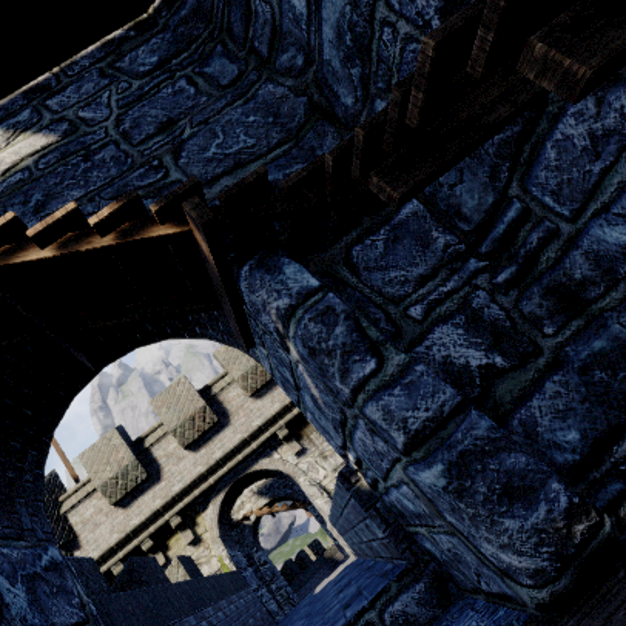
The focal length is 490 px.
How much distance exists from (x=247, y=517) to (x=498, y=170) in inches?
771

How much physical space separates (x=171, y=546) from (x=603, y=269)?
1378 centimetres

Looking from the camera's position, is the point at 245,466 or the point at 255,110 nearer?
the point at 255,110

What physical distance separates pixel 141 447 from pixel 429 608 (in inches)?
465

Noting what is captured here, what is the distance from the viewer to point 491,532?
8.93 ft

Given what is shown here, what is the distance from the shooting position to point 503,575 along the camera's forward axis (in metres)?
2.92

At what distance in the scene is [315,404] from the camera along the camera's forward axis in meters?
4.31

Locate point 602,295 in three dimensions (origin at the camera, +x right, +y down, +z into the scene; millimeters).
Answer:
(1755, -94, 3243)

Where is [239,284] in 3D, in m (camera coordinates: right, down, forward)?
(-0.57, -0.20, 3.70)

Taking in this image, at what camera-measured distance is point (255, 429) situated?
47.6ft

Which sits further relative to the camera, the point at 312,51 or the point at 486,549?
the point at 312,51

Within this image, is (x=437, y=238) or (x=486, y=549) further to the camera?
(x=437, y=238)

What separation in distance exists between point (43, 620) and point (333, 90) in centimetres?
480

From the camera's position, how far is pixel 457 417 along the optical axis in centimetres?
294

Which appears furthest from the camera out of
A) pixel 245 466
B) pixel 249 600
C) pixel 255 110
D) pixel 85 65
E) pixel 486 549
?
pixel 245 466

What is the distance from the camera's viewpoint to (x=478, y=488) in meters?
2.76

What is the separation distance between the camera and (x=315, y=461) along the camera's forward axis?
47.9 feet

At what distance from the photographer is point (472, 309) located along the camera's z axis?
11.6 feet

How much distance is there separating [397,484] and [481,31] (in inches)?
117

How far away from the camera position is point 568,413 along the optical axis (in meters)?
3.19

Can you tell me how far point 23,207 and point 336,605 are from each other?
5.84 m

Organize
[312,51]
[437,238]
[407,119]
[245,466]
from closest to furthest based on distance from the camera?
[407,119] → [437,238] → [312,51] → [245,466]

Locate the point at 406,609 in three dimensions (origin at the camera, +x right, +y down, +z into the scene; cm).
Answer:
(81, 264, 433)
